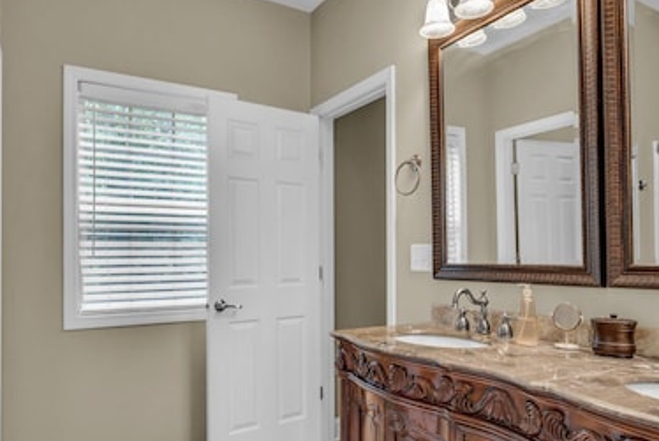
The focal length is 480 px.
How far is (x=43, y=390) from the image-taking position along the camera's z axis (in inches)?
92.5

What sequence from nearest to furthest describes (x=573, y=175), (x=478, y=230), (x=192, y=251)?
(x=573, y=175) → (x=478, y=230) → (x=192, y=251)

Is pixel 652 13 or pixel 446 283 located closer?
pixel 652 13

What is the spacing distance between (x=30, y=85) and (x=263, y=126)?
1.18m

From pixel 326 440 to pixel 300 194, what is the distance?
1.59 m

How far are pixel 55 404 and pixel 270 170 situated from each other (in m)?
1.69

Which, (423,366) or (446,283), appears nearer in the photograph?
(423,366)

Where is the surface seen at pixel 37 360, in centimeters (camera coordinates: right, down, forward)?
(-146, 70, 235)

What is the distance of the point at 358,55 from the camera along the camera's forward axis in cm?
275

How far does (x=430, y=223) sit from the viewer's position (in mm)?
2171

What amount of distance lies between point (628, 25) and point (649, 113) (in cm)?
29

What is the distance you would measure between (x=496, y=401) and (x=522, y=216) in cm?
84

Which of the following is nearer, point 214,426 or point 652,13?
point 652,13

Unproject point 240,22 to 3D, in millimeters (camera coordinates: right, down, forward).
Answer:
(-546, -1204, 3037)

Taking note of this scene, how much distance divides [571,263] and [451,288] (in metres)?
0.57

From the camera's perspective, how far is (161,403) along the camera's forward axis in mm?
2638

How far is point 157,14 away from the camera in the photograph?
2.79 m

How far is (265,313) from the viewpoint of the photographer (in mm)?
2795

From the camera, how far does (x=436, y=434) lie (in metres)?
1.32

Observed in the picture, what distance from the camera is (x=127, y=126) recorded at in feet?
8.78

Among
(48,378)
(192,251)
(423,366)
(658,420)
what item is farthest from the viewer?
(192,251)

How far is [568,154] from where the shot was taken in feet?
5.35

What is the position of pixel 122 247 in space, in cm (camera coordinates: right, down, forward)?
(-113, 16, 261)
